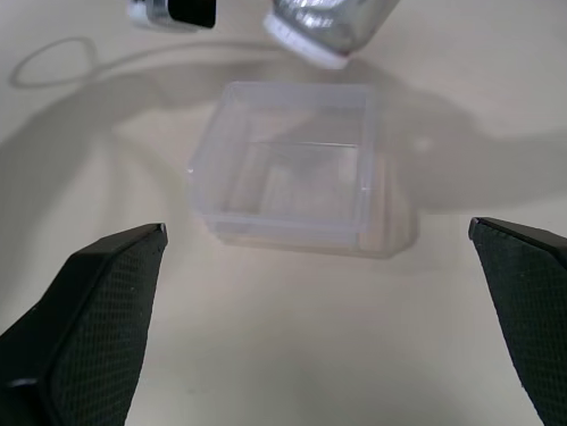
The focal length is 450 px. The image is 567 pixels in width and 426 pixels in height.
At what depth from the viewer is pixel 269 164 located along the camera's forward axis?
0.324 metres

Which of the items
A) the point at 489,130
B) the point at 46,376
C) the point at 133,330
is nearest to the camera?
the point at 46,376

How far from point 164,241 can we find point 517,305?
0.075 m

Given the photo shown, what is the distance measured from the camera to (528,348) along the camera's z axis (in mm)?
81

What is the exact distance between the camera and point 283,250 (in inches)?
10.85

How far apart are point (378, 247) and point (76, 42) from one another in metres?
0.397

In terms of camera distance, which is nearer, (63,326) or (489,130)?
(63,326)

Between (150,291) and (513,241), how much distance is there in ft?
0.240

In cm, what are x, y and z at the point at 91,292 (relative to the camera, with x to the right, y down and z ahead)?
(-2.9, 1.2, 6.8)

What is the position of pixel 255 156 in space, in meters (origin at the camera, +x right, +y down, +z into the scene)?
(-0.021, -0.042, 0.332)

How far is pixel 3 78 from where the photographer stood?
0.442 metres

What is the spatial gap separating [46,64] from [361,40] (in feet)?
1.267

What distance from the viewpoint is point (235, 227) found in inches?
11.36

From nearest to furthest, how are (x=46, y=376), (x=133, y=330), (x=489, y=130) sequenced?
1. (x=46, y=376)
2. (x=133, y=330)
3. (x=489, y=130)

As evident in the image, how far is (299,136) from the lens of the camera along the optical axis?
0.338 metres

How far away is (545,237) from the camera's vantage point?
8.2cm

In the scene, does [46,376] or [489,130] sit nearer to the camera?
[46,376]

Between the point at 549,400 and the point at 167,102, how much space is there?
36.4cm

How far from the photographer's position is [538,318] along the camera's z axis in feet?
0.257

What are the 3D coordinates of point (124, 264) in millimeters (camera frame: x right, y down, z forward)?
(-28, 9, 80)

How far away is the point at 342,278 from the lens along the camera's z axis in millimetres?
257

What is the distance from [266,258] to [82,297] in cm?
20.7
